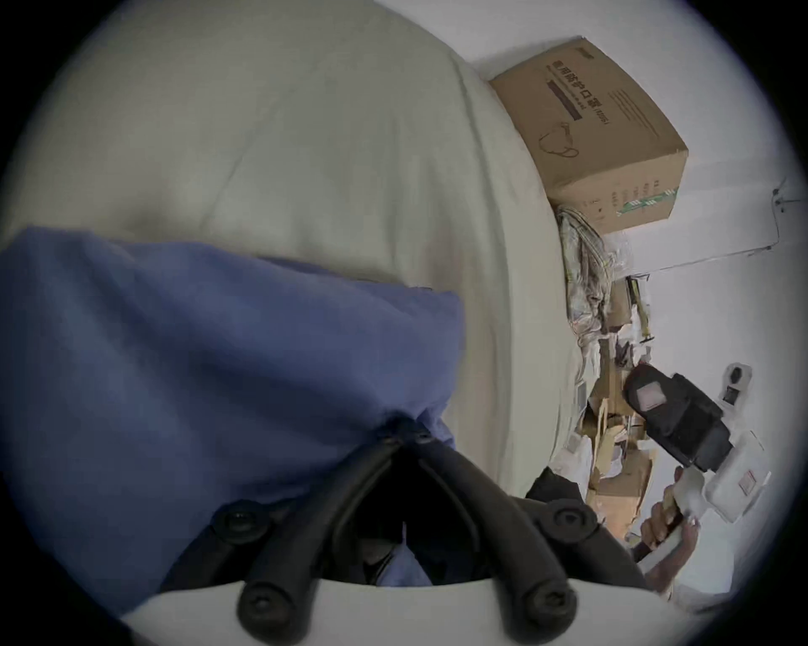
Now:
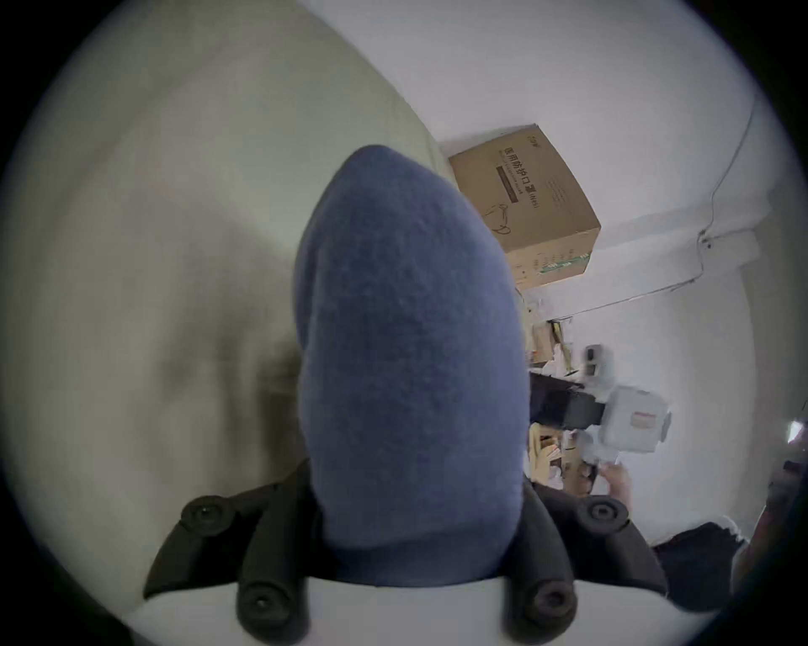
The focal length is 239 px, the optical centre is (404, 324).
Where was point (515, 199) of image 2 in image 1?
[578, 116]
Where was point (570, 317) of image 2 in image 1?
[647, 274]
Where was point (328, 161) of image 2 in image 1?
out of view
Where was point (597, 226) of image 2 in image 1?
[684, 149]
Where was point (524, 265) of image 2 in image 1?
[600, 199]
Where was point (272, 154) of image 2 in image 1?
out of view
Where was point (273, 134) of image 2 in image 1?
out of view
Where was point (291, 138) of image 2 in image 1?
out of view
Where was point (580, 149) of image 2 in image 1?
out of view
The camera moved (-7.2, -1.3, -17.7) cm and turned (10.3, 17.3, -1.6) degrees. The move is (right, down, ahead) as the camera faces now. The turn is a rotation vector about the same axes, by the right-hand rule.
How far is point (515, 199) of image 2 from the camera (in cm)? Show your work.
Match in image 1: (578, 116)
Lens distortion: too large to triangulate
Estimated depth ≈ 80.1 cm
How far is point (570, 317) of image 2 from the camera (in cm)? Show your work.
Match in image 1: (647, 274)
Lens distortion: too large to triangulate
Estimated depth ≈ 280.1 cm
